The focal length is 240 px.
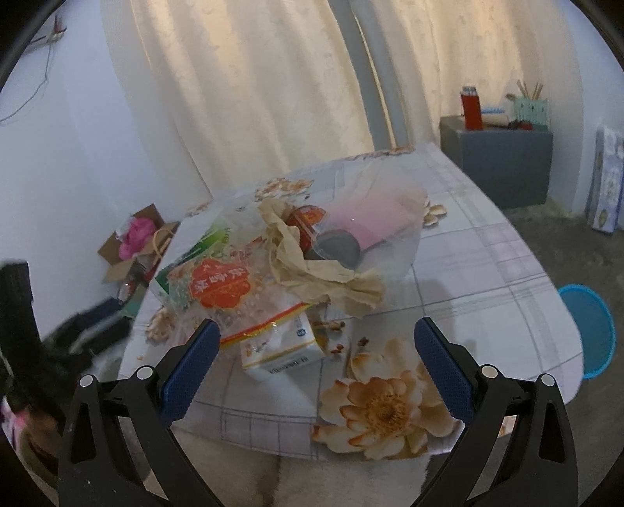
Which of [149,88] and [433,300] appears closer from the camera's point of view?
[433,300]

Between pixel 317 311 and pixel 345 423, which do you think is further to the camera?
pixel 317 311

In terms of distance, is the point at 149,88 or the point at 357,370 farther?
the point at 149,88

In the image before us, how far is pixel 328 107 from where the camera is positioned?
94.4cm

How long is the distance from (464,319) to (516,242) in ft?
0.45

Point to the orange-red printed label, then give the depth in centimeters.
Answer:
(218, 289), 20.7 centimeters

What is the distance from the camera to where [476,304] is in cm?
18.6

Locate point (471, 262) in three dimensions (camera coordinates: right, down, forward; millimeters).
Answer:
(168, 6, 223)

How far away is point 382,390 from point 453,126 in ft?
3.49

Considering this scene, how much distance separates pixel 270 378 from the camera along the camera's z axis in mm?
201

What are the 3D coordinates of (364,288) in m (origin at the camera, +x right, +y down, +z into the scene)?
(0.040, 0.027, 0.200)

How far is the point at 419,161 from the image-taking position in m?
0.43

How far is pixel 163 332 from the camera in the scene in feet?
0.96

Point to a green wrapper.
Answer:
[202, 249]

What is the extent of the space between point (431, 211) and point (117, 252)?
1570mm

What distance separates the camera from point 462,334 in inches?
6.77

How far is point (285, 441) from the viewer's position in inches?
6.03

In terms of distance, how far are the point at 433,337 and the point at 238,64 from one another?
50.40 inches

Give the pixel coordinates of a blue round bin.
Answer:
[588,332]

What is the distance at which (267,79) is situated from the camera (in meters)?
0.86
